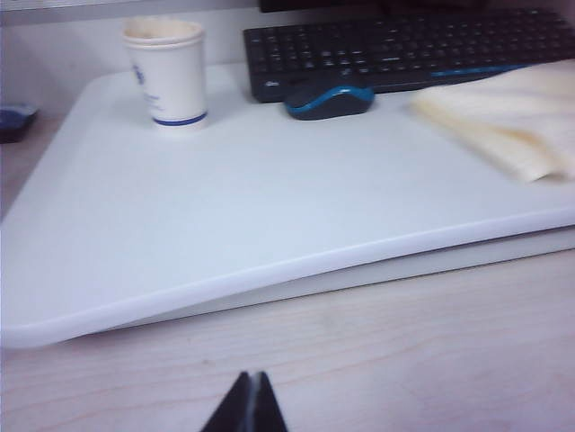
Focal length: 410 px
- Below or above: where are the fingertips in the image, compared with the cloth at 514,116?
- below
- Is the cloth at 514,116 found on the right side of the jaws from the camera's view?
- yes
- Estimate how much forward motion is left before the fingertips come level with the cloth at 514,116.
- approx. 308 millimeters
